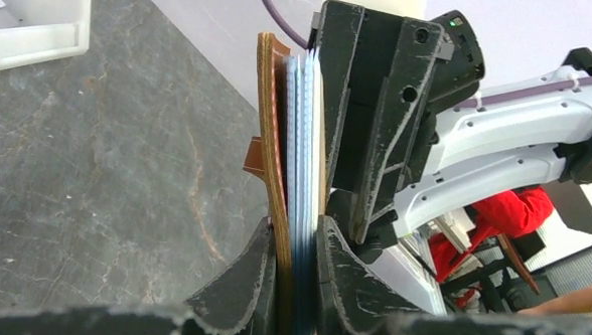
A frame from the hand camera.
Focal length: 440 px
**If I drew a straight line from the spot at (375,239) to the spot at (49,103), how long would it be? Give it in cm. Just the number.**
34.3

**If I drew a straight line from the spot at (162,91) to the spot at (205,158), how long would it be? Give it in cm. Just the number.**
9.8

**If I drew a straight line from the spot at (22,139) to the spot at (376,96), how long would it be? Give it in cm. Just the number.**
27.7

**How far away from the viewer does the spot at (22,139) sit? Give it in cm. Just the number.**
33.9

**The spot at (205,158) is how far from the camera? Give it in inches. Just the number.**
21.1

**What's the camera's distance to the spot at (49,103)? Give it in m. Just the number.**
0.380

